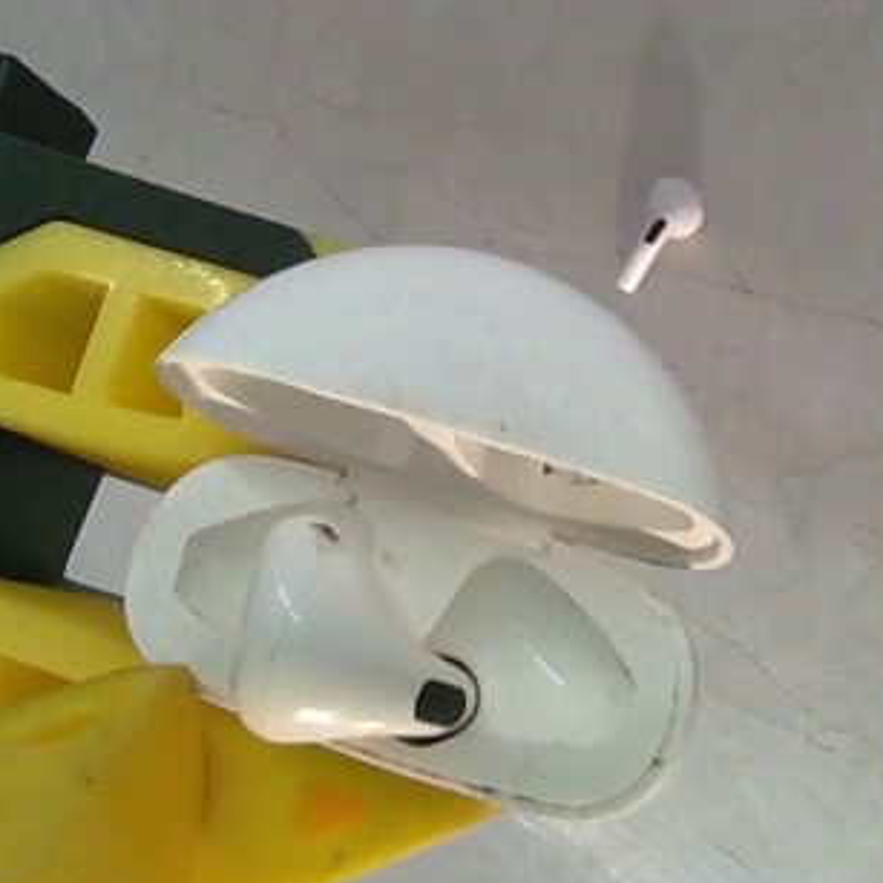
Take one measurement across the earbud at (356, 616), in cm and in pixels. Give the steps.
Actual span ≈ 1.6 cm
Edges: (356, 524), (356, 737)
Span in the image = 737 - 524 = 213 px
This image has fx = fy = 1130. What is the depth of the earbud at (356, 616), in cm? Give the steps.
Depth = focal length * actual span / span in the image = 1130 * 1.6 / 213 = 8.5 cm
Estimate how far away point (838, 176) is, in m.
0.29
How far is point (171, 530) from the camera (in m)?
0.10
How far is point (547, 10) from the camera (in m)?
0.33
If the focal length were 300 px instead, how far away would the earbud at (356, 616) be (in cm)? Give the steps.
Depth = focal length * actual span / span in the image = 300 * 1.6 / 213 = 2.3 cm
